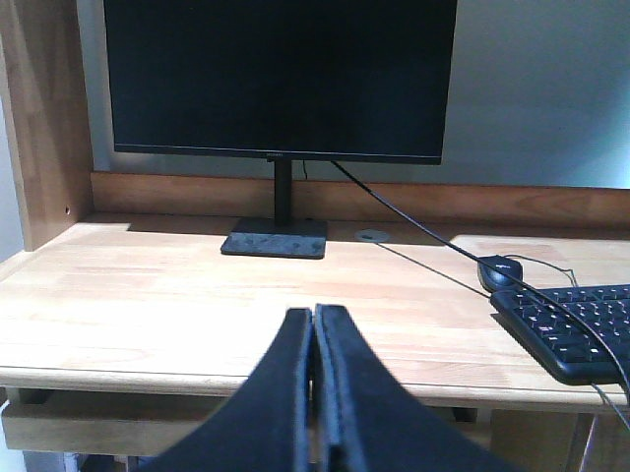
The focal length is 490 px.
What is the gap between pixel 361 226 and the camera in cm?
95.1

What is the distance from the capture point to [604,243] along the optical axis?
2.992ft

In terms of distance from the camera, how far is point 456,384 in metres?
0.51

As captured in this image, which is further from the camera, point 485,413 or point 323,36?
point 323,36

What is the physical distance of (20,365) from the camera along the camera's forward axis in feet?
1.69

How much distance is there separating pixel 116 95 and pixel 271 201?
334 mm

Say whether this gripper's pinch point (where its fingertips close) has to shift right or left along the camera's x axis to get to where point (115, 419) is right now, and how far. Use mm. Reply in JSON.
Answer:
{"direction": "left", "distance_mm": 221}

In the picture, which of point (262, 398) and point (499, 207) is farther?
point (499, 207)

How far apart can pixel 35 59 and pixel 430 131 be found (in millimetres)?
638

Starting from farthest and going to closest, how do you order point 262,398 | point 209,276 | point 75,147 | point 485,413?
1. point 75,147
2. point 209,276
3. point 485,413
4. point 262,398

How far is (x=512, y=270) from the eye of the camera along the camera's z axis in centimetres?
70.2

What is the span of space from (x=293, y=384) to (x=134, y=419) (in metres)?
0.53

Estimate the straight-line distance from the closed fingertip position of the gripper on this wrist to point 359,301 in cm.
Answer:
55.5

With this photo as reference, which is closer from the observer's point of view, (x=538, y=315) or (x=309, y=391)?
(x=309, y=391)

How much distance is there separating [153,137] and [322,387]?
767 millimetres

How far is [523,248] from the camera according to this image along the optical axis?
0.88 meters

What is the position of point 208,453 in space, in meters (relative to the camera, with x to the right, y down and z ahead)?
(-0.014, 0.029, 0.061)

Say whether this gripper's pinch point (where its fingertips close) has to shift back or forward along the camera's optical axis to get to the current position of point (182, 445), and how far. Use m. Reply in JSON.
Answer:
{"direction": "back", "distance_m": 0.055}

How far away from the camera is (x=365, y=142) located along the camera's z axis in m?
0.80

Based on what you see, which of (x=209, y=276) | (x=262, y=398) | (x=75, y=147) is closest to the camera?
(x=262, y=398)

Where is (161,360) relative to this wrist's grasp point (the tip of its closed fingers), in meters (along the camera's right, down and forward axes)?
(-0.171, 0.126, 0.420)

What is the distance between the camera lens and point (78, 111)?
92.9cm

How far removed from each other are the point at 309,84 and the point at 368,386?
73.6cm

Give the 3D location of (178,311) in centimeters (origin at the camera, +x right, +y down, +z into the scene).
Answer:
(-17.4, 11.6, 61.4)

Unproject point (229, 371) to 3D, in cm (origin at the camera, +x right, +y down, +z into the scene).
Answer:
(-8.9, 15.6, 50.0)

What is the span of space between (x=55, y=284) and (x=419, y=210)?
2.156ft

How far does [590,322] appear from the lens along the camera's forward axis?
0.56m
